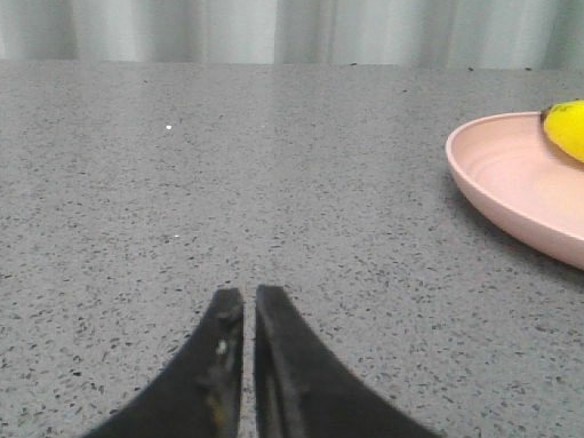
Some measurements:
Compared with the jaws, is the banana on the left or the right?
right
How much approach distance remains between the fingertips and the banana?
9.9 inches
